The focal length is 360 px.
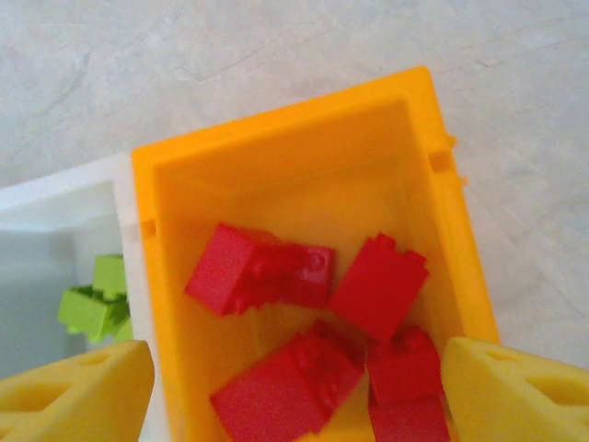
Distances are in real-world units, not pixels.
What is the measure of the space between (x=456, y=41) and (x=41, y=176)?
286mm

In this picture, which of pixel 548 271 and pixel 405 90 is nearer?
pixel 405 90

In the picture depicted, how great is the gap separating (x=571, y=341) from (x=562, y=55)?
142mm

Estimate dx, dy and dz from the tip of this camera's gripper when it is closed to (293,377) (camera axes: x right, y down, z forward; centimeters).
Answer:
(0.0, 2.4, 4.6)

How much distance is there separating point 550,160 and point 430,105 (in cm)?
10.1

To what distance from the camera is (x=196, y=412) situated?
0.459 ft

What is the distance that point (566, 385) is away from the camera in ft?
0.228

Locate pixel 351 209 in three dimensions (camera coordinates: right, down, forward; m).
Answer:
(0.034, -0.007, 0.200)

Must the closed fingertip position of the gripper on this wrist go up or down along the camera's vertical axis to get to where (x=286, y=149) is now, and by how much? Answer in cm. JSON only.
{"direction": "up", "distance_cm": 6.6}

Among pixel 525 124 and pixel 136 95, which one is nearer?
pixel 525 124

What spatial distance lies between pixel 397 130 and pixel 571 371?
106 millimetres

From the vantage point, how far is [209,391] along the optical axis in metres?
0.150

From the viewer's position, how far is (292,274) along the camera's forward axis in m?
0.184

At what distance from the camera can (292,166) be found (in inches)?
7.07

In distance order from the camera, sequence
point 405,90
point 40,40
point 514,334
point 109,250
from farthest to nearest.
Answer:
point 40,40 → point 109,250 → point 514,334 → point 405,90

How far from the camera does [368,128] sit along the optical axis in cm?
14.5

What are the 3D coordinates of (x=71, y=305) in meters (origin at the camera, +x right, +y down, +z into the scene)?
(-0.125, 0.048, 0.206)

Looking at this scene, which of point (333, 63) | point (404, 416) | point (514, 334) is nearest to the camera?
point (404, 416)

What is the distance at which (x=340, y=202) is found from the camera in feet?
0.660

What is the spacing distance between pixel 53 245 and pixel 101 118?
3.61 inches

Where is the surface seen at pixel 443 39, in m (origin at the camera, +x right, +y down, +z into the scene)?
(0.084, -0.100, 0.196)

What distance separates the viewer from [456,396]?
0.086 meters

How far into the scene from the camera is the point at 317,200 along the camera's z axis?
0.205 meters

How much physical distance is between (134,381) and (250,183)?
0.128 metres

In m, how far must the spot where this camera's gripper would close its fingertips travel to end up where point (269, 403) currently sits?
0.060

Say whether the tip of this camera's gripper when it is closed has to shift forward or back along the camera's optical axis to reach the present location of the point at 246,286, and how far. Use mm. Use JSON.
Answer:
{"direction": "forward", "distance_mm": 52}

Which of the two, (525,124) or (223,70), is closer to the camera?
(525,124)
